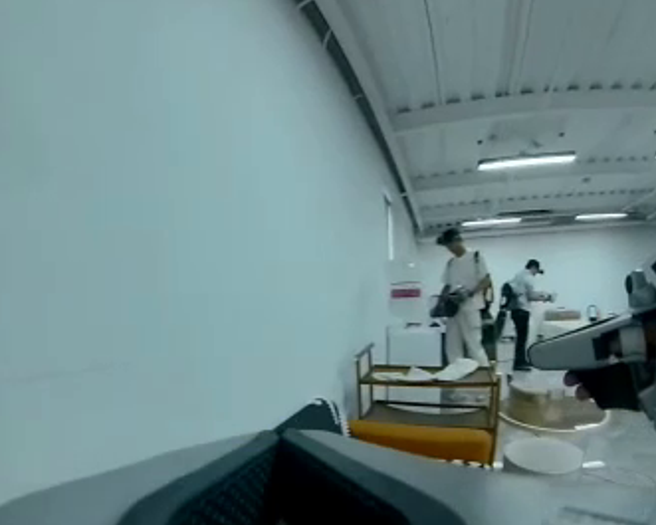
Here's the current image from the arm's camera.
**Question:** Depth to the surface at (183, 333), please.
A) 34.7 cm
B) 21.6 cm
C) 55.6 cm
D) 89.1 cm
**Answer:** C) 55.6 cm

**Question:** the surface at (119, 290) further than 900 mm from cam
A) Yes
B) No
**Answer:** B) No

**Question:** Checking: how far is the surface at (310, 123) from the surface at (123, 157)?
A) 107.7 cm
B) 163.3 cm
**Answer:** A) 107.7 cm

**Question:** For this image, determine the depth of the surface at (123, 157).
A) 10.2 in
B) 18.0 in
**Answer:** B) 18.0 in

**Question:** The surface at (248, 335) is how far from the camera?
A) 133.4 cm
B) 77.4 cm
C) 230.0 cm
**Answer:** B) 77.4 cm

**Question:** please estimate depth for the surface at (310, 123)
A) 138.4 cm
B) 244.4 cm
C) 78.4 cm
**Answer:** A) 138.4 cm

